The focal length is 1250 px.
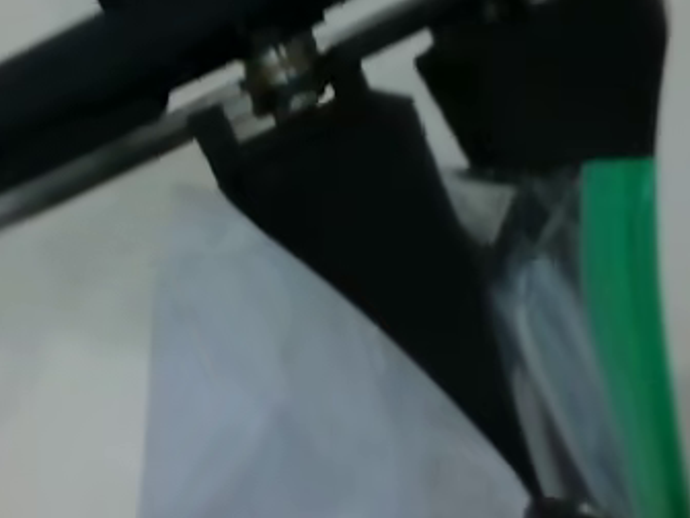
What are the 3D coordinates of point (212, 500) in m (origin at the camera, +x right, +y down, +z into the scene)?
(-0.038, 0.070, 0.360)

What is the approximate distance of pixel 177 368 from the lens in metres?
0.385

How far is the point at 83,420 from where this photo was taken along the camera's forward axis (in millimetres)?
382

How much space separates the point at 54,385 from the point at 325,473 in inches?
3.70

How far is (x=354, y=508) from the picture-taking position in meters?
0.352

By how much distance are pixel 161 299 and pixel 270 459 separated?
0.069 meters

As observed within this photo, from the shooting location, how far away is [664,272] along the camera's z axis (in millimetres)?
375

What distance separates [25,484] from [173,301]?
0.072 metres

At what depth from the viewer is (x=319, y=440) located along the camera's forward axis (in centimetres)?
36.4

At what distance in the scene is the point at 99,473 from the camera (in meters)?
0.372

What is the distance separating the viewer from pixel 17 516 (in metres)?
0.369

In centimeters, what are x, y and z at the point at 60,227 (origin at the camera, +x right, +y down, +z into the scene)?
(-9.7, -1.1, 42.2)

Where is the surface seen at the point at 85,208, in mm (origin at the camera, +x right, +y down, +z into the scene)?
(-89, -17, 424)

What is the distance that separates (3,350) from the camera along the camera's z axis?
1.313ft

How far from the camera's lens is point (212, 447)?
369 millimetres
